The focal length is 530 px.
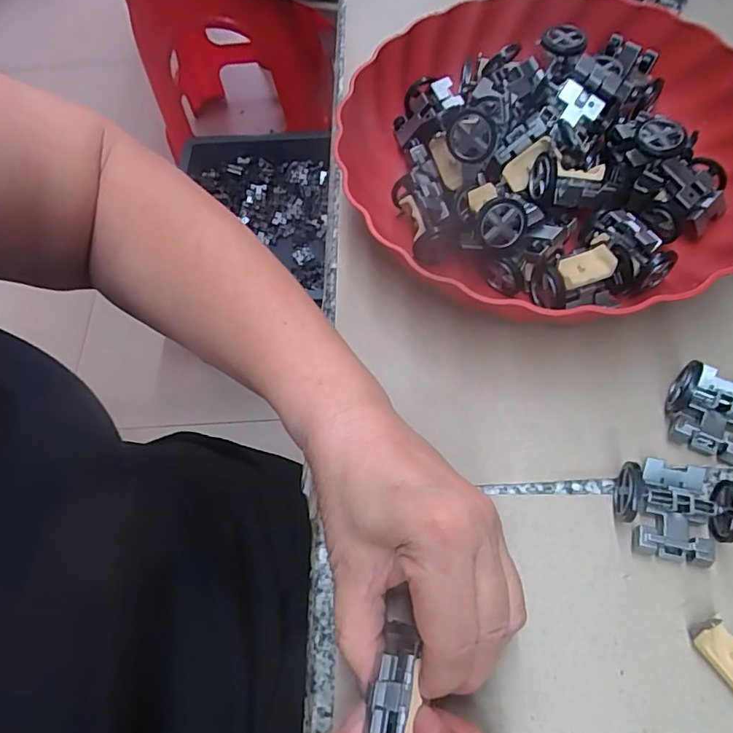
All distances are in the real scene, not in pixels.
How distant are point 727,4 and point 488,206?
34.3 cm

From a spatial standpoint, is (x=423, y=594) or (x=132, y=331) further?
(x=132, y=331)

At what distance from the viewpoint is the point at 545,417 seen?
0.27m

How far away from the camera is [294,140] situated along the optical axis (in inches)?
45.77

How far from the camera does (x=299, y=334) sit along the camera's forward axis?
24.6 cm

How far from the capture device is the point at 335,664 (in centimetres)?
23.1

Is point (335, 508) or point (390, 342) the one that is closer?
point (335, 508)

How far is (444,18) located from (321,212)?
0.83m

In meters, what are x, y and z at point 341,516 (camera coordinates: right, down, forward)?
(-0.010, 0.060, 0.209)

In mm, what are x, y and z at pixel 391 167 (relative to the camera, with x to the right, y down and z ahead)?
(17, -132, 358)

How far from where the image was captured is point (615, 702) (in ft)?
0.70

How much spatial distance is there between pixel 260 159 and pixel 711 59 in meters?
1.00

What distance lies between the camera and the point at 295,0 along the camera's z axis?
1.08 m

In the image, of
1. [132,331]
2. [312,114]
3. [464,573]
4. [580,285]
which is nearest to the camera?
[464,573]

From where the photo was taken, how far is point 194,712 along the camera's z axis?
0.823 ft

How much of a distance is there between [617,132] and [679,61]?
92 millimetres

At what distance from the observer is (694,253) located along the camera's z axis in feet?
0.99

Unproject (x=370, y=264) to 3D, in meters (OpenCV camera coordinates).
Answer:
(0.003, -0.063, 0.332)

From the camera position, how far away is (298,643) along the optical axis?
354mm

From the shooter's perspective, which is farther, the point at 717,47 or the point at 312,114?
the point at 312,114

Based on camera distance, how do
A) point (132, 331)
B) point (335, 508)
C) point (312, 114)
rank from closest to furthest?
point (335, 508) → point (132, 331) → point (312, 114)

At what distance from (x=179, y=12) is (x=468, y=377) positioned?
123.5 cm

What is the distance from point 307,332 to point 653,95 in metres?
0.28
